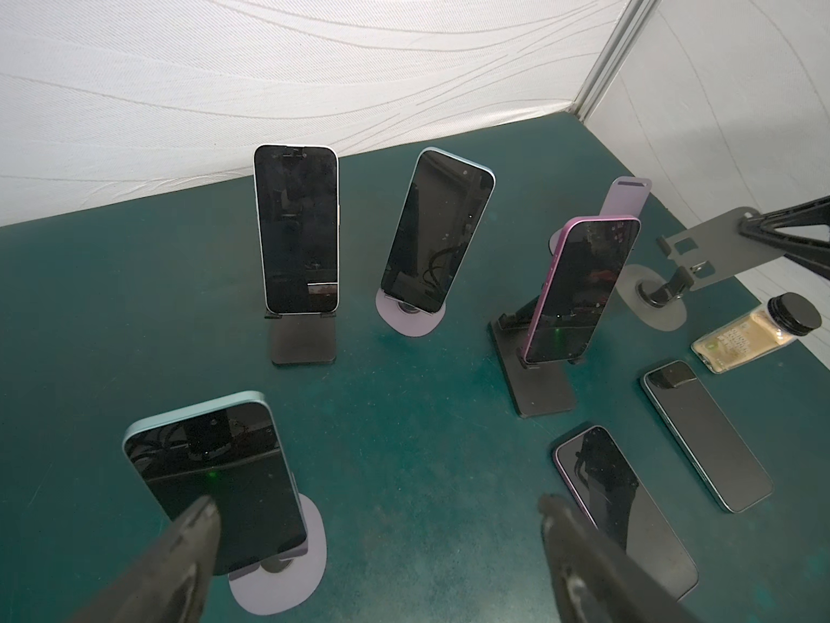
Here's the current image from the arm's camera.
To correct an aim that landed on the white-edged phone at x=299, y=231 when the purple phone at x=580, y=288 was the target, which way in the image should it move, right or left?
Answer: right
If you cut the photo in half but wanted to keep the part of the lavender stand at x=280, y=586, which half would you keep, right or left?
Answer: left
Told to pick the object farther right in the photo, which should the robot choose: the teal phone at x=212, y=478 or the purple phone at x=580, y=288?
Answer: the purple phone
